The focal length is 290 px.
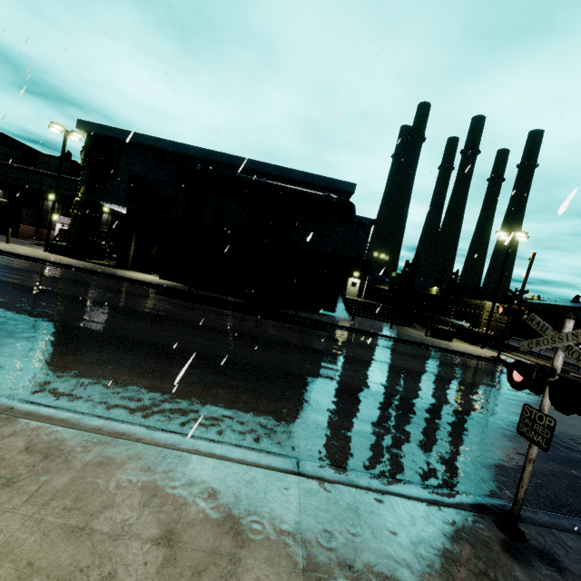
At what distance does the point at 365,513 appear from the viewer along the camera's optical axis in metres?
3.53

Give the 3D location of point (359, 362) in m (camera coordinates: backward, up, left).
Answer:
(-11.83, -2.94, -2.83)

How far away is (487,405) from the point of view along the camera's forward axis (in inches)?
391

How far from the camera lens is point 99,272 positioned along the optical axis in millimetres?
19250

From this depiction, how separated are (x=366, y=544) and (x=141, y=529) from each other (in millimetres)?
2285

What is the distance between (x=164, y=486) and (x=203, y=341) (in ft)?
22.4

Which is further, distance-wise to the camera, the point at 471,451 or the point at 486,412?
the point at 486,412

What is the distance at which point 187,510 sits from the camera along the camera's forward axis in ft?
9.91

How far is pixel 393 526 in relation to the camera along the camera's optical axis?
3428 millimetres

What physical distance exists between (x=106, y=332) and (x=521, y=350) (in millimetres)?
9847

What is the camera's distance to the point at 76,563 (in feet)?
7.63

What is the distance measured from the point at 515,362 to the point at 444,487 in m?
2.45

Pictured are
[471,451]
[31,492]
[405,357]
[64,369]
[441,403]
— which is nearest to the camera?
[31,492]

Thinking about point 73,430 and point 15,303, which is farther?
point 15,303

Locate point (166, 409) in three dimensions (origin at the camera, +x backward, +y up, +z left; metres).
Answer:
(-5.28, -2.17, 2.25)

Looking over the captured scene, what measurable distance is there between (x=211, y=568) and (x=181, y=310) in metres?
12.7

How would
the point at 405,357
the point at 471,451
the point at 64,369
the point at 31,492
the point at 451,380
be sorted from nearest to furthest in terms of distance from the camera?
the point at 31,492, the point at 64,369, the point at 471,451, the point at 451,380, the point at 405,357

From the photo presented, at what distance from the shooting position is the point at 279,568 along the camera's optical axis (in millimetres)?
2639

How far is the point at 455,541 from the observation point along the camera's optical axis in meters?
3.40

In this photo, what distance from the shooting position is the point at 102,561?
2379 millimetres

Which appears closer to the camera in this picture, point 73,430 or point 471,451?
point 73,430

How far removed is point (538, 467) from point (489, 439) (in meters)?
0.98

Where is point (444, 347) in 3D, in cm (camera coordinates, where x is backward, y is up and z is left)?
(-2031, -397, -1076)
